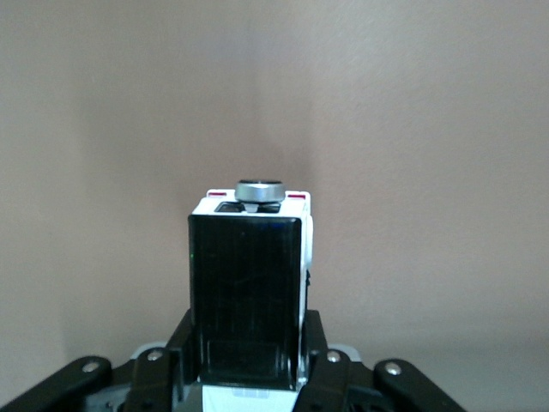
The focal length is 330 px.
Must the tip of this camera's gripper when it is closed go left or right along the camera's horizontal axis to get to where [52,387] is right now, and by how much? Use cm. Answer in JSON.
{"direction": "left", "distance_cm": 5.6}

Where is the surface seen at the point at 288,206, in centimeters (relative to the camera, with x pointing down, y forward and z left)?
(0.0, 13.9, -0.5)

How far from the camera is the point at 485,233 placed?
0.647 ft

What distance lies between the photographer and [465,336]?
203mm

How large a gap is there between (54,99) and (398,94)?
206 mm

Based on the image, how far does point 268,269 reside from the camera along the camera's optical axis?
0.13m

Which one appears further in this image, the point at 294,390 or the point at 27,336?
the point at 27,336

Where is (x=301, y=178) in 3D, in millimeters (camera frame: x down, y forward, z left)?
(-17, 198, -15)

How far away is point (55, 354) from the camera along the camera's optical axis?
21.3 centimetres

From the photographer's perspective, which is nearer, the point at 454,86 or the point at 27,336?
the point at 454,86

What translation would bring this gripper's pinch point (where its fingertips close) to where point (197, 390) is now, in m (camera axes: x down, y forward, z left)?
(0.056, 0.045, 0.039)

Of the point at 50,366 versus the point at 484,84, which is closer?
the point at 484,84

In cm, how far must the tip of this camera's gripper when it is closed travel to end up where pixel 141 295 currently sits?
8.6

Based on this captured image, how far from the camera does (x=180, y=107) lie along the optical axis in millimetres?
197

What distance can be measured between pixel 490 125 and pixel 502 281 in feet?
0.31

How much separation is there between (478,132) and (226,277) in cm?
16.7

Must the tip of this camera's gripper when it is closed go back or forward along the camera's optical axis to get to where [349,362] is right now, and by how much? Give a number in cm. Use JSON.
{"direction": "back", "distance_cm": 5.1}

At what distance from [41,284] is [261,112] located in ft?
0.58

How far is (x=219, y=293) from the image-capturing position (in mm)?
130

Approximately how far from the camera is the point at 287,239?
12.7 centimetres

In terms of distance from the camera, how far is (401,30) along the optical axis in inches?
7.45

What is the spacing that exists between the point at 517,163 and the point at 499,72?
5.4 cm

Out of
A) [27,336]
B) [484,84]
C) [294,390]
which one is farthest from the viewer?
[27,336]

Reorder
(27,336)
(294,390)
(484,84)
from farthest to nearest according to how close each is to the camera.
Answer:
(27,336), (484,84), (294,390)

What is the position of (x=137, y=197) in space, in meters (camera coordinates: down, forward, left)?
(-0.006, 0.203, 0.085)

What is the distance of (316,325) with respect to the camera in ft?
0.46

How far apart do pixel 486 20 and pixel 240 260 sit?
19.3 cm
